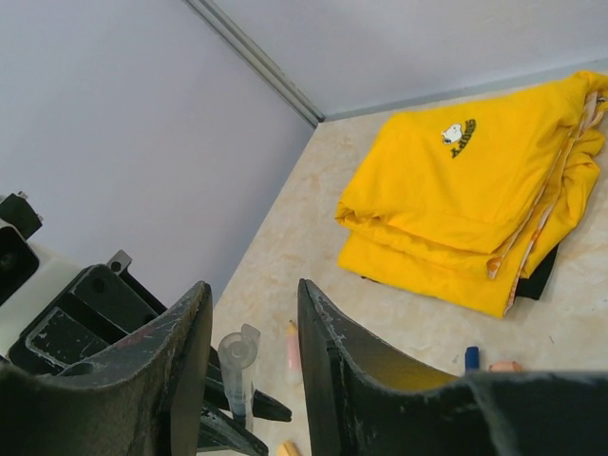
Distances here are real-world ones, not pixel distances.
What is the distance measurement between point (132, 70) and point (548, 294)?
73.6 cm

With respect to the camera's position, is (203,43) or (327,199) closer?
(327,199)

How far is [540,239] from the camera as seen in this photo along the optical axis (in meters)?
0.435

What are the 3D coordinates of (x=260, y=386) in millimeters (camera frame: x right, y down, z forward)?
(-66, 239, 615)

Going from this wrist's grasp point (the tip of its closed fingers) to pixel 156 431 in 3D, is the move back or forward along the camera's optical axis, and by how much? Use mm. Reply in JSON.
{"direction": "back", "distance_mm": 83}

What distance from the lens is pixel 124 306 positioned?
0.673ft

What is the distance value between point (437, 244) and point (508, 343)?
5.13 inches

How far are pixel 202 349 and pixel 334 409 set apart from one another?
5.1cm

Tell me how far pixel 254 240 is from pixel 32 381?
0.830 metres

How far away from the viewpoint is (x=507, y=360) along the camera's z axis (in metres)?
0.415

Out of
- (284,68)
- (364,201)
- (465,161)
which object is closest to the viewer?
(465,161)

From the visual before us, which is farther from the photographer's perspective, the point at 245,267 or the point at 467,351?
the point at 245,267

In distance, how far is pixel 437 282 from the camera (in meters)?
0.479

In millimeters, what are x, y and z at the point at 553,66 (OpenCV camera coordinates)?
(342, -223, 595)

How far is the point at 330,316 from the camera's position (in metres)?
0.106

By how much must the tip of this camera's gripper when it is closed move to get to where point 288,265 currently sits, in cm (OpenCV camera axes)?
(-1.2, 4.5, 58.4)

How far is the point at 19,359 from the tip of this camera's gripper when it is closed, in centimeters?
12.8

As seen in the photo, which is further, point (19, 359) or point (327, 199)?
point (327, 199)

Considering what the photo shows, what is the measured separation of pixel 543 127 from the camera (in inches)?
17.77

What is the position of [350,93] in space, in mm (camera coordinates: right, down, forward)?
(93, -277, 859)

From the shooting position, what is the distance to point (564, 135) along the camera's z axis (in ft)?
1.486

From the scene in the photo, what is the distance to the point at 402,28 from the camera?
65.4cm

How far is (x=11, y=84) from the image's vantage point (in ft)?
2.062

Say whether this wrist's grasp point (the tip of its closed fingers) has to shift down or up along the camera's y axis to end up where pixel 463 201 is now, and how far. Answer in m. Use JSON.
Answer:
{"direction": "up", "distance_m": 0.052}

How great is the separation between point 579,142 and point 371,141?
35.3cm

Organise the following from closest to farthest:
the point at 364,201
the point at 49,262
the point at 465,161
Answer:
1. the point at 49,262
2. the point at 465,161
3. the point at 364,201

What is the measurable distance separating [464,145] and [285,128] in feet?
1.654
